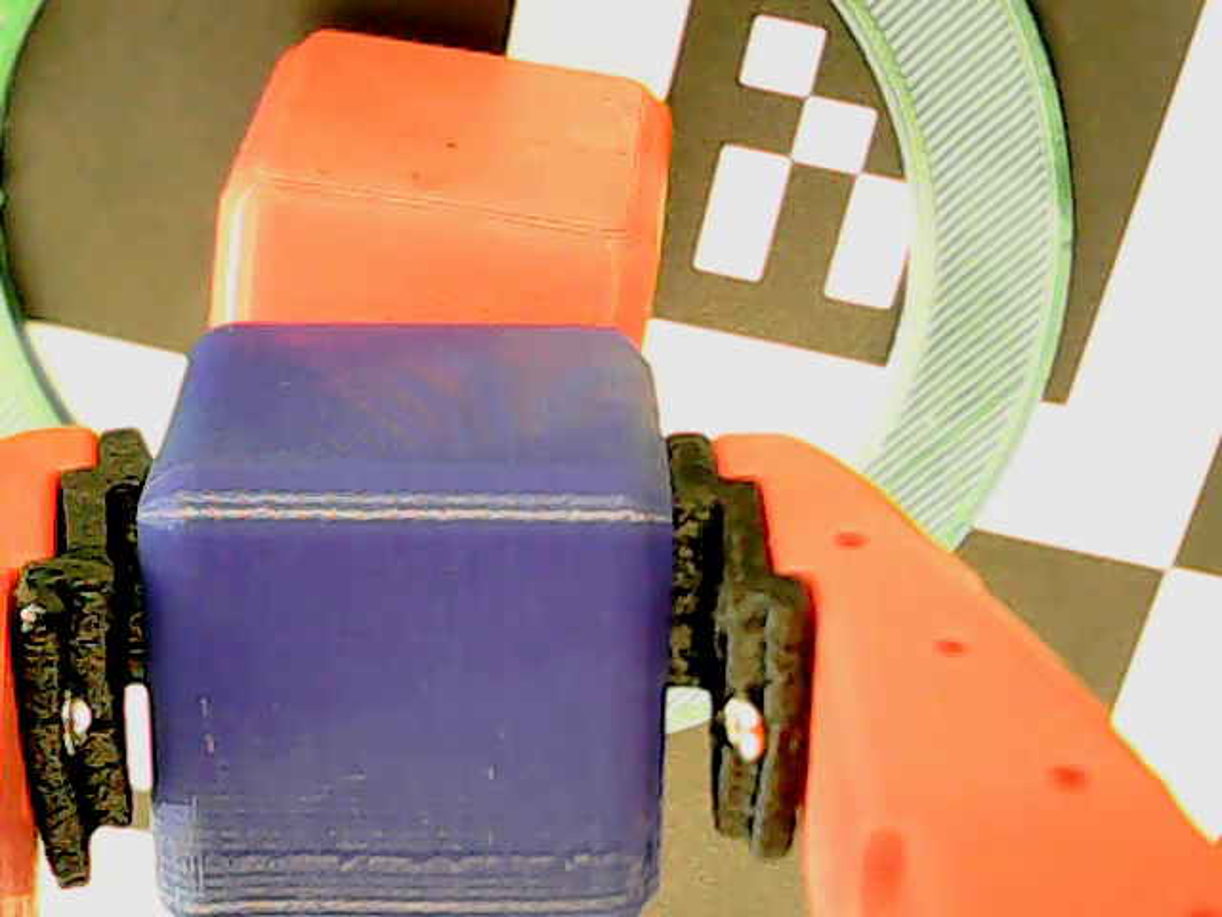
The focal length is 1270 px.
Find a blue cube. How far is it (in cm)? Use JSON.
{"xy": [405, 526], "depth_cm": 9.6}
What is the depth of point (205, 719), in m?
0.098
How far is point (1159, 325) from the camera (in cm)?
18.2
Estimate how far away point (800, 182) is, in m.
0.180
